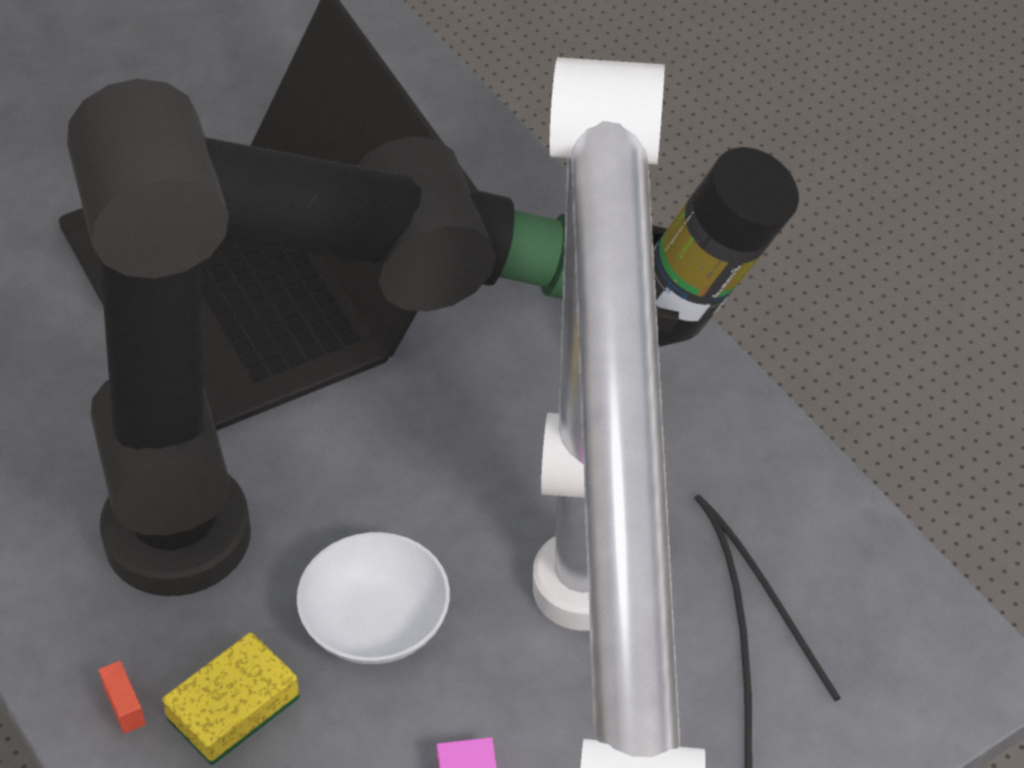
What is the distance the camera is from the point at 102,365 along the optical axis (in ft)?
6.626

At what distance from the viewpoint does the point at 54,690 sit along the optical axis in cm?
179.4

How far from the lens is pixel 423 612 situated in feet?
6.015

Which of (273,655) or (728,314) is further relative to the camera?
(728,314)

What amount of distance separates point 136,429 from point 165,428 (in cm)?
2.4

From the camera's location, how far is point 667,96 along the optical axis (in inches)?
124.34

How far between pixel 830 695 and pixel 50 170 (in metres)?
0.972

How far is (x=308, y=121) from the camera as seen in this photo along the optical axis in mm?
2110

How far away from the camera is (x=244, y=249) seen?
2.097 metres

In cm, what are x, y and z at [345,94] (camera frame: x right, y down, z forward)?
(-16.2, -28.2, 206.2)

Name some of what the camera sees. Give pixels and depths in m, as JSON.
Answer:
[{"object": "bowl", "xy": [373, 597], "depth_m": 1.849}, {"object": "bottle", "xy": [720, 236], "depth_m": 1.712}]

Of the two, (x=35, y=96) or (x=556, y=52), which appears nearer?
(x=35, y=96)

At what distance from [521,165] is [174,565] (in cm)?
60.5

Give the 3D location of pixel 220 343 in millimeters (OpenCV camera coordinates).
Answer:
(-278, -39, 2021)

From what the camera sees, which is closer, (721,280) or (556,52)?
(721,280)

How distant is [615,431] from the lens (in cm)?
132.4

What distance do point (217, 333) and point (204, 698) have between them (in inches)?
16.43

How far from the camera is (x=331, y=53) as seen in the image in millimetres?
2080
